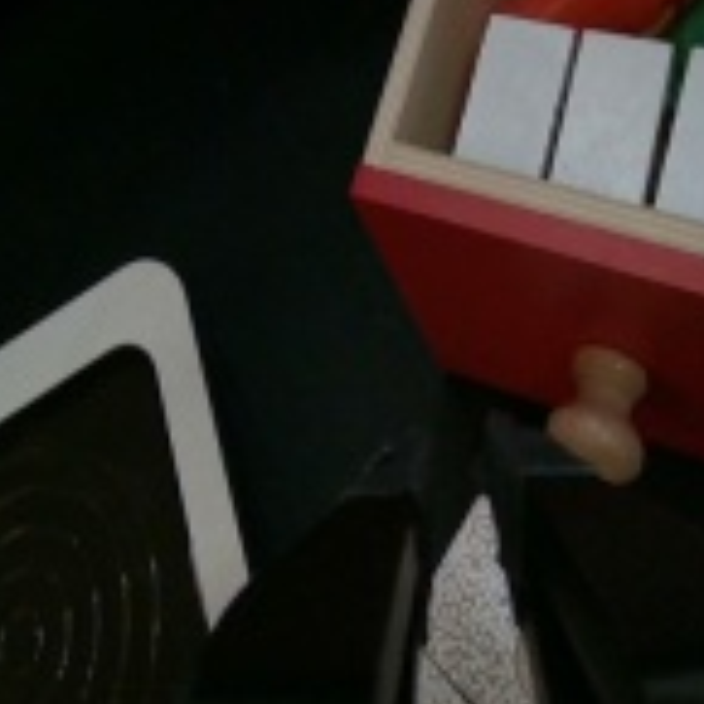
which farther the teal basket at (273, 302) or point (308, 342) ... can't see any teal basket
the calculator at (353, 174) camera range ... calculator not found
